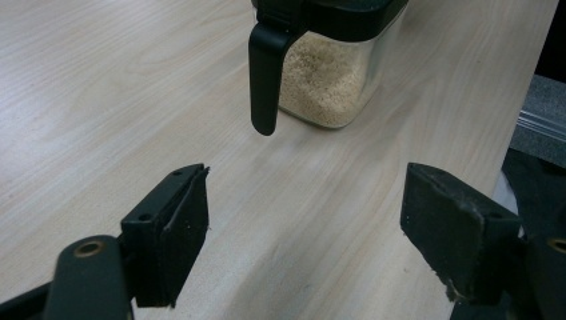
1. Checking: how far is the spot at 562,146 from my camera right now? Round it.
About 96 cm.
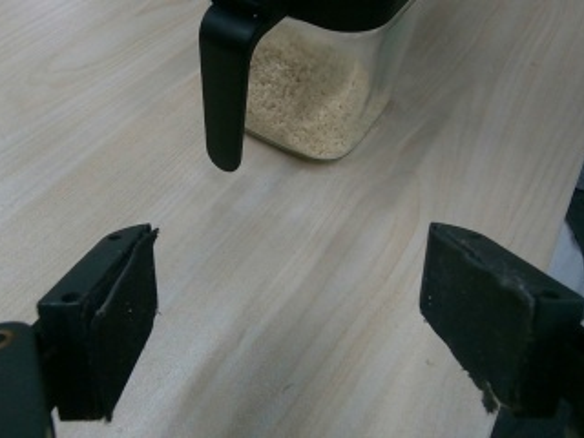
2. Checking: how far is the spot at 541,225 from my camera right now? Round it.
About 18 cm.
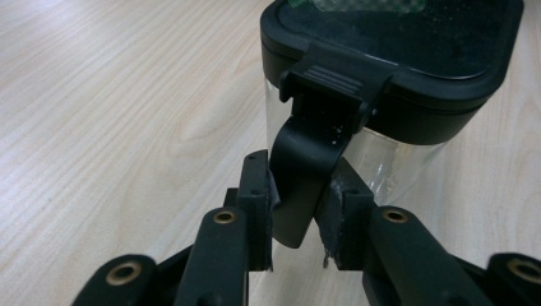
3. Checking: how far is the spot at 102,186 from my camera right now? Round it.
About 16 cm.
